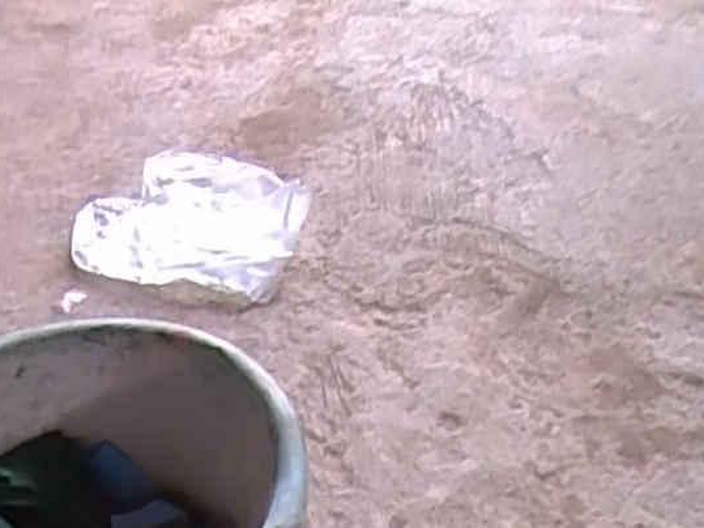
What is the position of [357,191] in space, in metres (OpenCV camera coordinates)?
(0.006, -0.078, 1.013)

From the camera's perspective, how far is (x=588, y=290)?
887 millimetres

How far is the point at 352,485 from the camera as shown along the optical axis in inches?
26.98

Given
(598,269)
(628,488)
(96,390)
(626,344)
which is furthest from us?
(598,269)

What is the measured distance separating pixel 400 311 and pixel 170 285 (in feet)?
0.687

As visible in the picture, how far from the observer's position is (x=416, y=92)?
122.8 cm

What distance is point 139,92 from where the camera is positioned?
3.933 ft

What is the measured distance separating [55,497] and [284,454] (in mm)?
156

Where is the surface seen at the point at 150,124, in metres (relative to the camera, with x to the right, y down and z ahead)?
(-0.239, -0.165, 1.122)

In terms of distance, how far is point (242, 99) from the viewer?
1191 mm

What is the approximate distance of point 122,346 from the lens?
1.919 feet

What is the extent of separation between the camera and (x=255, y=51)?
1.349 m

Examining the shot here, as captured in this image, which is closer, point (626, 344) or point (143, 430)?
point (143, 430)

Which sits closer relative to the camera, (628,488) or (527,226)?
(628,488)

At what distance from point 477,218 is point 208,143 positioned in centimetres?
33.9

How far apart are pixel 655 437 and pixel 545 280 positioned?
202 millimetres

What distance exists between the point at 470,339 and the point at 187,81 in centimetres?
60.6

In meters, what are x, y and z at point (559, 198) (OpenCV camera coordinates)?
(0.222, -0.071, 1.011)

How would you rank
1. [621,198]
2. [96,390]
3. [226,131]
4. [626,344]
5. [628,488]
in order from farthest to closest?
[226,131] → [621,198] → [626,344] → [628,488] → [96,390]

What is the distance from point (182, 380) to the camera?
0.596m

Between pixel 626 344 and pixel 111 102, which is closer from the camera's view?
pixel 626 344

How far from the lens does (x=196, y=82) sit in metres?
1.233

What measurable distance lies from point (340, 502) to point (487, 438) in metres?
0.133
